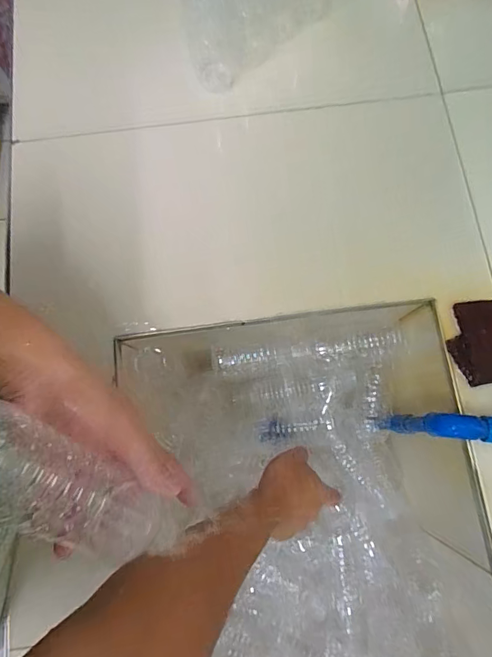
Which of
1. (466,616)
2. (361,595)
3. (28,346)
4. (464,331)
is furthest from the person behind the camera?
(361,595)

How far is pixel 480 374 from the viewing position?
0.469 m

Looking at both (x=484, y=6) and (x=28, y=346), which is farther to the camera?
(x=484, y=6)

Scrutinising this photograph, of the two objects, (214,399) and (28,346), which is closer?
(28,346)

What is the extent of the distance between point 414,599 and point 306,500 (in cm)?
24.3

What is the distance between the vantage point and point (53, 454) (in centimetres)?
25.6

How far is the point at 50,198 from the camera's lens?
0.635 meters

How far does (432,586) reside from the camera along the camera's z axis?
0.569 m

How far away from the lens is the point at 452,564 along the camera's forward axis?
57.1cm

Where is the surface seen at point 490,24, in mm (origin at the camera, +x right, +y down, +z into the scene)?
(358, -445, 578)

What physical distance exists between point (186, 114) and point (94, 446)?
1.516ft

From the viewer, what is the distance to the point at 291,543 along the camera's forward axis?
1.919 feet

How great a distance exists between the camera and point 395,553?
23.85 inches

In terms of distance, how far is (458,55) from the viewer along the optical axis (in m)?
0.612

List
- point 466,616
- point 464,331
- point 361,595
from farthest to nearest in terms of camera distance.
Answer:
point 361,595, point 466,616, point 464,331

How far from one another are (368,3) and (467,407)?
23.44 inches

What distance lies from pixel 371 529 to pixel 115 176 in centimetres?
65.7

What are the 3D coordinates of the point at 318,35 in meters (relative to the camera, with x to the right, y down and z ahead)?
(0.106, -0.423, 0.574)

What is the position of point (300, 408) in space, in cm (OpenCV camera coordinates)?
(7.9, 11.2, 59.1)

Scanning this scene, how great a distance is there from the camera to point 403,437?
65.6 centimetres

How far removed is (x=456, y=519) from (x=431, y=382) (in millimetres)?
190

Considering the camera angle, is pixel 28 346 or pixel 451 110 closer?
pixel 28 346

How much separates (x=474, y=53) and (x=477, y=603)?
773mm
